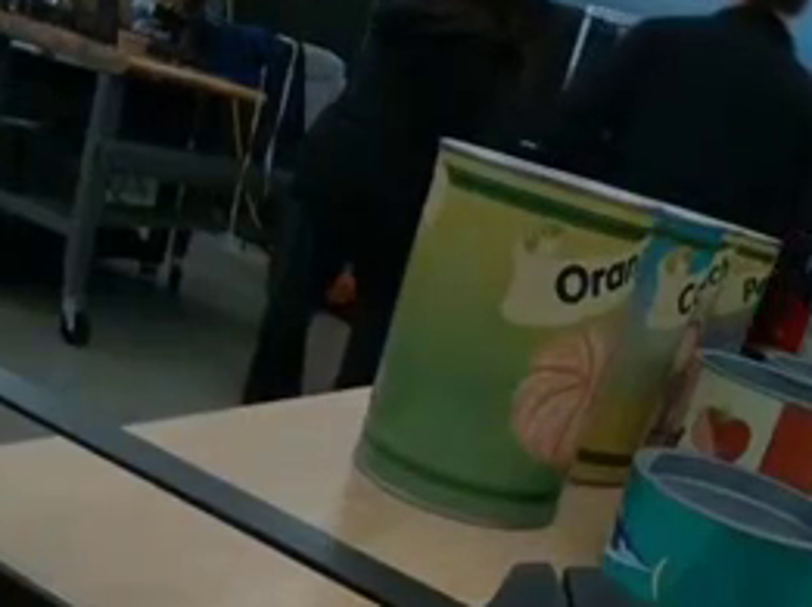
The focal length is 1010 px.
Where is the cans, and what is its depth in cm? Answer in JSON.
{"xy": [511, 331], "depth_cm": 27.5}
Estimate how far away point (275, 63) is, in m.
4.156
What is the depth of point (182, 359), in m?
3.768
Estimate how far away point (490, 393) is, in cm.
28.1
